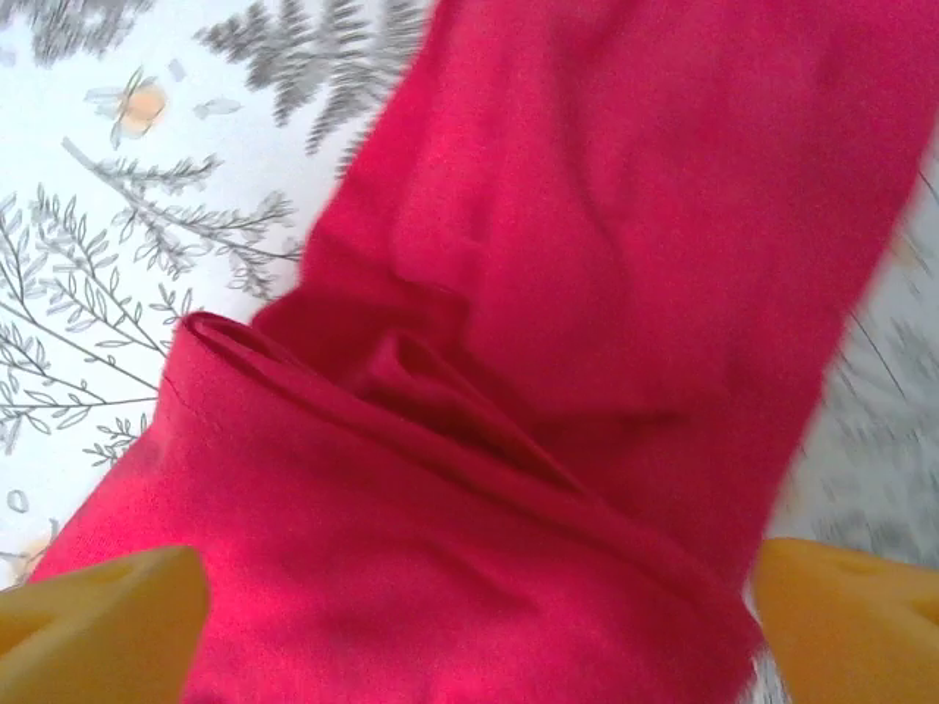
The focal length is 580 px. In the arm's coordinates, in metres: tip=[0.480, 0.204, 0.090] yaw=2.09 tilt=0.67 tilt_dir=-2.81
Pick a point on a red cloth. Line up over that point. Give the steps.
Red cloth: pixel (477, 470)
Where the gripper would land: (454, 543)
Gap right in the image ≈ 0.004 m
Gap up in the image ≈ 0.017 m
Image right, in the arm's axes = (cos(yaw), sin(yaw)) = (cos(2.09), sin(2.09)) = (-0.496, 0.868)
Image up, in the arm's axes = (-sin(yaw), cos(yaw)) = (-0.868, -0.496)
Move = gap right * image right + gap up * image up = 0.004 * (-0.496, 0.868) + 0.017 * (-0.868, -0.496) = (-0.017, -0.005) m
Goal = tip + move = (0.480, 0.204) + (-0.017, -0.005) = (0.463, 0.199) m
Distance to move = sqrt((-0.017)^2 + (-0.005)^2) = 0.018 m
Lined up before the move (within 0.02 m)? 0.018 < 0.02, so yes
